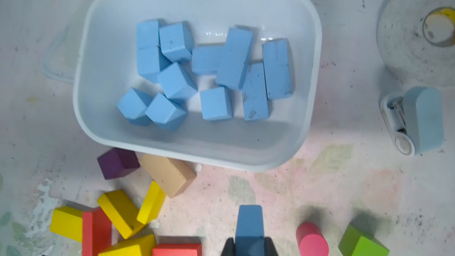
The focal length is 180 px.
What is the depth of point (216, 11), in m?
0.211
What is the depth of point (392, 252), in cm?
20.5
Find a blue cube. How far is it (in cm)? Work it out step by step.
Position in the image: (176, 41)
Edge pixels: (160, 47), (193, 39)
Size in pixels = sqrt((193 - 160)^2 + (47 - 39)^2) = 34 px
Physical size ≈ 4.1 cm
Depth = focal length * physical size / size in pixels = 180 * 4.1 / 34 = 21.7 cm
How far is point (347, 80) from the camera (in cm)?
21.9
